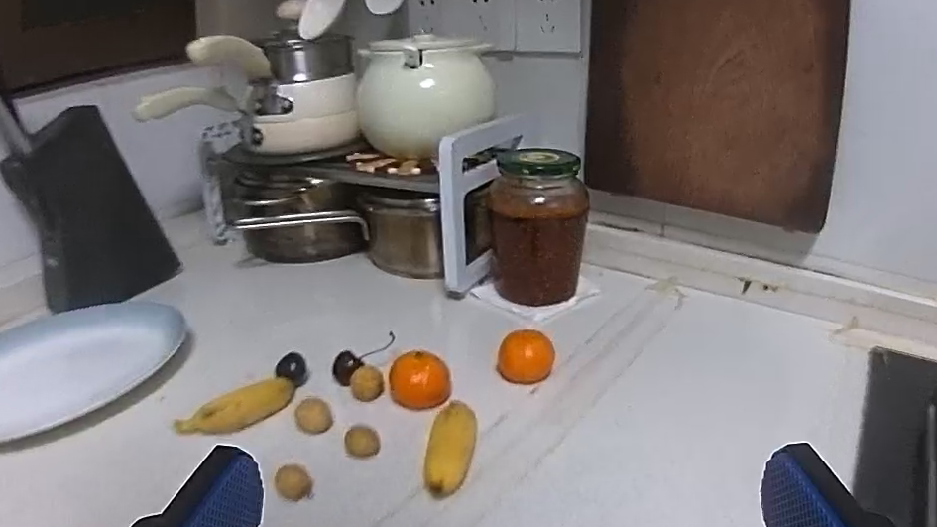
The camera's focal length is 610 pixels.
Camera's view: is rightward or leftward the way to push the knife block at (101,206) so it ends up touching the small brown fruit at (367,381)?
Rightward

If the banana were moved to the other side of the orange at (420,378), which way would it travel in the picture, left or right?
Right

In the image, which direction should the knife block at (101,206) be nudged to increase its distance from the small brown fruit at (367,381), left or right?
Left

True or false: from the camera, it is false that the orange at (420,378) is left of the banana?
True

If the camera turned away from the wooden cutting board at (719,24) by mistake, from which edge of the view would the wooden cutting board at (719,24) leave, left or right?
Right

